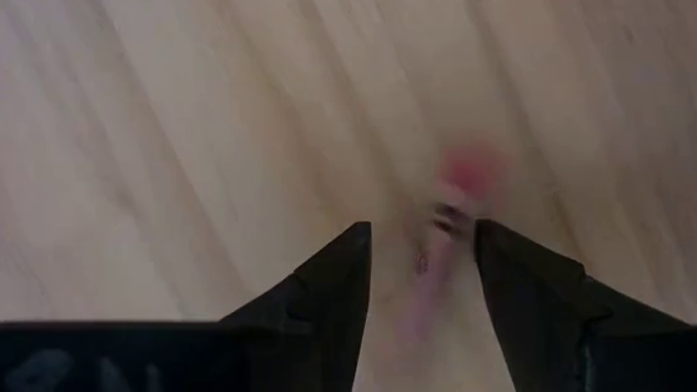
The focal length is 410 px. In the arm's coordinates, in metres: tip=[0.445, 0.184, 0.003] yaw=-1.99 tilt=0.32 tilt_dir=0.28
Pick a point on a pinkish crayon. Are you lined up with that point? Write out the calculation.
Pinkish crayon: at (459, 180)
Going straight down, the gripper lands at: (433, 241)
Gap right in the image ≈ 0.006 m
Gap up in the image ≈ 0.018 m
Image right, in the arm's axes = (cos(yaw), sin(yaw)) = (cos(-1.99), sin(-1.99)) = (-0.407, -0.913)
Image up, in the arm's axes = (-sin(yaw), cos(yaw)) = (0.913, -0.407)
Move = gap right × image right + gap up × image up = 0.006 × (-0.407, -0.913) + 0.018 × (0.913, -0.407) = (0.014, -0.013) m
Goal = tip + move = (0.445, 0.184) + (0.014, -0.013) = (0.459, 0.171) m
Length of the move = √(0.014² + (-0.013)²) = 0.019 m
Lined up (within 0.02 m)? 0.019 < 0.02, so yes
